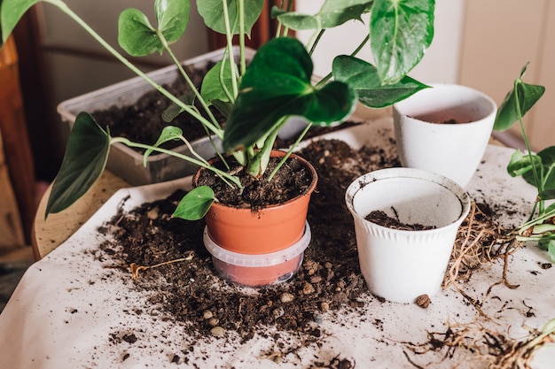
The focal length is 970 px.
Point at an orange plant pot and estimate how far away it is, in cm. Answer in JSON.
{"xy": [261, 221], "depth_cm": 102.6}
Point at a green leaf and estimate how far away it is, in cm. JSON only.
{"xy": [282, 94], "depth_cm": 87.7}
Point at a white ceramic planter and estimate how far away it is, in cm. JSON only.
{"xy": [406, 248], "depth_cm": 99.2}
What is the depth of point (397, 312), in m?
1.027
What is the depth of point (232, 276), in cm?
107.5
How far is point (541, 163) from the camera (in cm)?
110.4
